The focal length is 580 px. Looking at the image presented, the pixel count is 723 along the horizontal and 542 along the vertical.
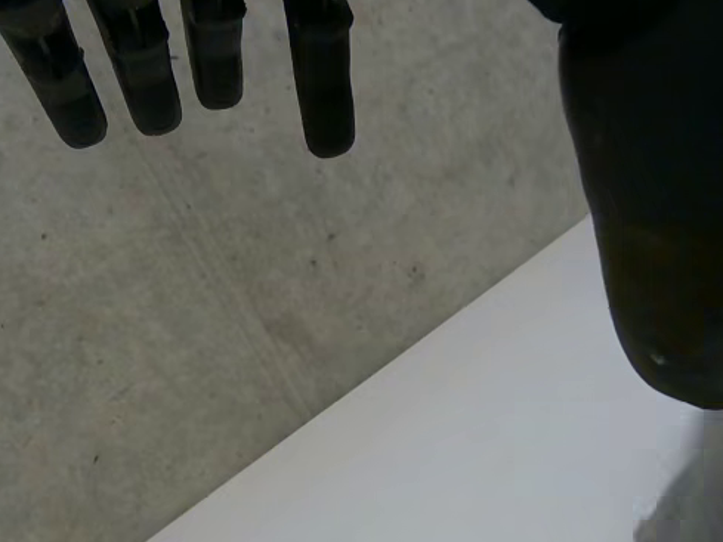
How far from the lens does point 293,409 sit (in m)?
0.653

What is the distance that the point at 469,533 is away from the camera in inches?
13.97

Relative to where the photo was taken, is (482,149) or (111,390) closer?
(111,390)

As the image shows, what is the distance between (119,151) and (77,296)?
156mm

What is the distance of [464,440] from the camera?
17.90 inches

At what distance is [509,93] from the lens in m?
0.825

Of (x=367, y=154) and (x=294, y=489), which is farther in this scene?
(x=367, y=154)

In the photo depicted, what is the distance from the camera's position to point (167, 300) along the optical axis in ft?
1.980

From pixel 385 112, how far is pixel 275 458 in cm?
43.5

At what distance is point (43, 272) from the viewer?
0.553 m

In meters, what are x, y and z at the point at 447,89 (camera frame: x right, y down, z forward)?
(0.112, -0.240, 0.780)

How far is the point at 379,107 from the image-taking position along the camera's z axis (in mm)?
733

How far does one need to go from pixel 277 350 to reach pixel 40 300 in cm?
25.0

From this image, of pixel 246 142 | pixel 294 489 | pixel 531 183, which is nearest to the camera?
pixel 294 489

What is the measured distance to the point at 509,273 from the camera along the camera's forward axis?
0.798 meters

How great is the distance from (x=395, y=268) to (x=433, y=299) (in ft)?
0.219

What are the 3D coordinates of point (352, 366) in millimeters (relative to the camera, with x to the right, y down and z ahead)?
(-11, 115, 690)

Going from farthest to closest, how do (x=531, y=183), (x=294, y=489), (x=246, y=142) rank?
(x=531, y=183) > (x=246, y=142) > (x=294, y=489)

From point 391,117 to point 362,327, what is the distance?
0.266 meters

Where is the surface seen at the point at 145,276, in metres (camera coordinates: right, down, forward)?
(-0.226, 0.006, 0.595)

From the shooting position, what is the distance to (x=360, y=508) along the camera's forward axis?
0.437 meters

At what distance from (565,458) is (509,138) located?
21.31 inches

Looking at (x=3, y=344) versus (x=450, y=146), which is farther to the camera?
(x=450, y=146)
